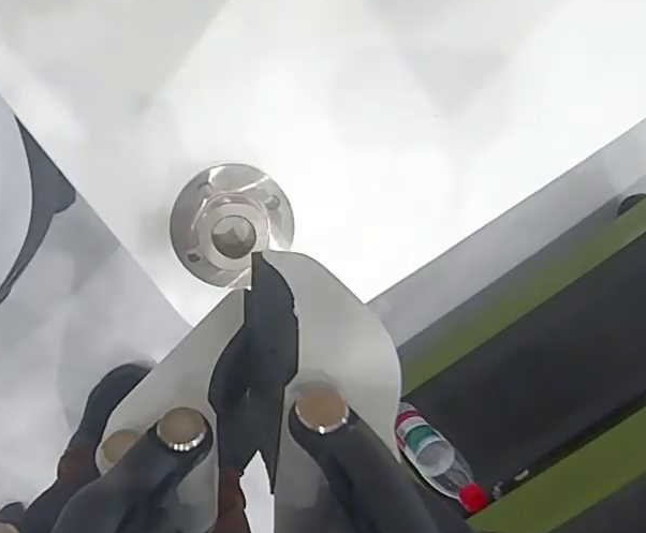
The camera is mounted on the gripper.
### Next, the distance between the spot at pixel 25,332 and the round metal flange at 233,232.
76.1 centimetres

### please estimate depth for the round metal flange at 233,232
22.8 centimetres

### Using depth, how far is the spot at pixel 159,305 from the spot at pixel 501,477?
72.0 centimetres

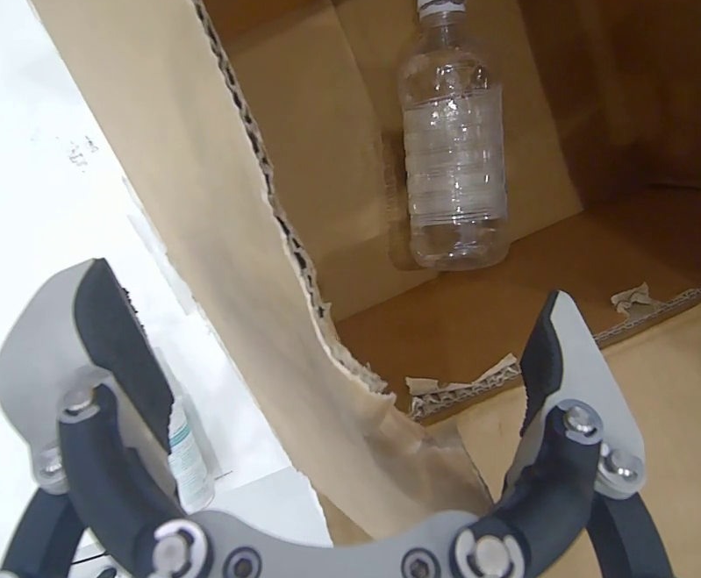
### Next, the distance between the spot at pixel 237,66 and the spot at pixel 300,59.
4.5 centimetres

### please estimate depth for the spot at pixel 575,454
7.9 centimetres

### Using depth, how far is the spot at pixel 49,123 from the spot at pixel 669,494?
42.4 centimetres

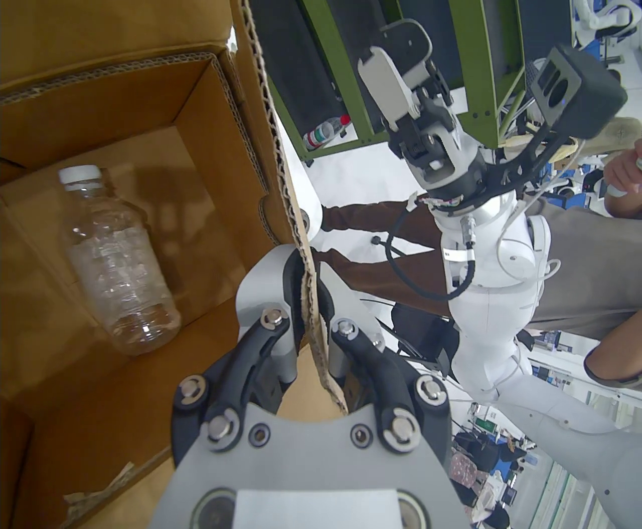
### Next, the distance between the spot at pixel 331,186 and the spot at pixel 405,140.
114.2 centimetres

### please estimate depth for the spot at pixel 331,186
128.7 centimetres

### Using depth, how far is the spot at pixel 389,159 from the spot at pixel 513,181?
156.4 centimetres

